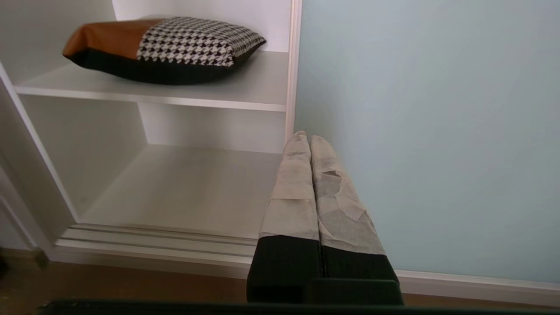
### camera to the spot at pixel 519,172 distance pls
58.0 cm.

### What depth would a depth sensor at the camera report for the bag near 164,45?
62.9 cm.

### From this vantage point, how far off is the spot at pixel 550,154?
55.3 cm.

### For this image, determine the depth of the spot at pixel 391,95.
50.4 cm.

### The spot at pixel 209,120: more than 64 cm from the lens or not? (yes/no)
Yes.

### How much farther from the camera is the spot at pixel 423,238 than the spot at pixel 427,59?
24.5 cm.

### Distance of the spot at pixel 141,146 from the lens?
120.2 cm.

